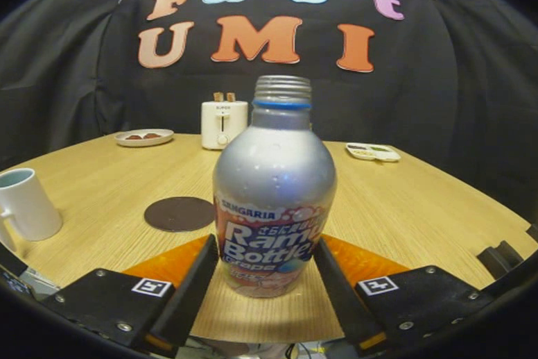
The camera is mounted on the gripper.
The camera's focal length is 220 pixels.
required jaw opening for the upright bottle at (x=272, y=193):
0.06 m
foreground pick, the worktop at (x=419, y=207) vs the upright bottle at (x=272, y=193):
the upright bottle
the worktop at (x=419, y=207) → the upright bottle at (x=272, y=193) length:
0.33 m
